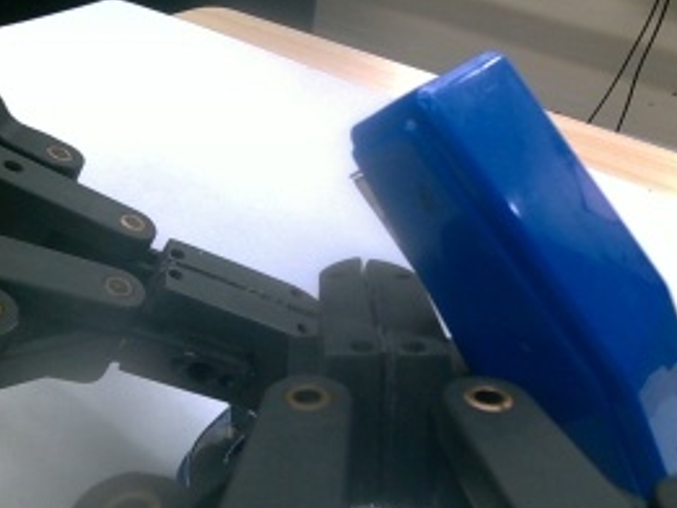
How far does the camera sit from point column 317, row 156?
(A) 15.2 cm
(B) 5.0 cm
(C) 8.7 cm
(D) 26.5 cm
D

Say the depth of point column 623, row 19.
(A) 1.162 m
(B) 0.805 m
A

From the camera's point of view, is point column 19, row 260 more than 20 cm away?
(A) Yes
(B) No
B

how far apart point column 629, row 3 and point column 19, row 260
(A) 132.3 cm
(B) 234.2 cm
A

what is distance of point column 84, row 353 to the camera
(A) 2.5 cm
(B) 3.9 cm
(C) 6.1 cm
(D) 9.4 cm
D

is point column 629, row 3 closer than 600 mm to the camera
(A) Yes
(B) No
B

